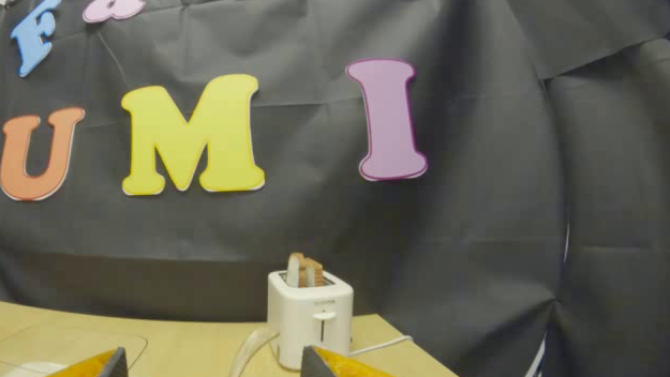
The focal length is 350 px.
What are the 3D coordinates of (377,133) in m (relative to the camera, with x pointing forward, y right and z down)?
(0.768, 0.099, -0.135)

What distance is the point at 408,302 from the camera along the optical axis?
765 mm

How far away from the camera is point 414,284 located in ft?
2.516

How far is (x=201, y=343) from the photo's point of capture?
0.618 meters

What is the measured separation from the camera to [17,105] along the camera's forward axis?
30.17 inches

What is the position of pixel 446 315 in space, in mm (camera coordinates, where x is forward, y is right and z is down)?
(755, 283, 312)

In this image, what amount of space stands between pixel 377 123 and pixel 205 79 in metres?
0.424

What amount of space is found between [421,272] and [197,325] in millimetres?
540

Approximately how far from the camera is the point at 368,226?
77.2 centimetres

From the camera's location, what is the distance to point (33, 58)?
0.805 meters

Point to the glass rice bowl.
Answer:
[67,359]

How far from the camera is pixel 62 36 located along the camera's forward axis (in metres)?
0.816

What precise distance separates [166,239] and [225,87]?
0.435 meters

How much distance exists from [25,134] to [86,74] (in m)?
0.286

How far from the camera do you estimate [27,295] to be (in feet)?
2.237
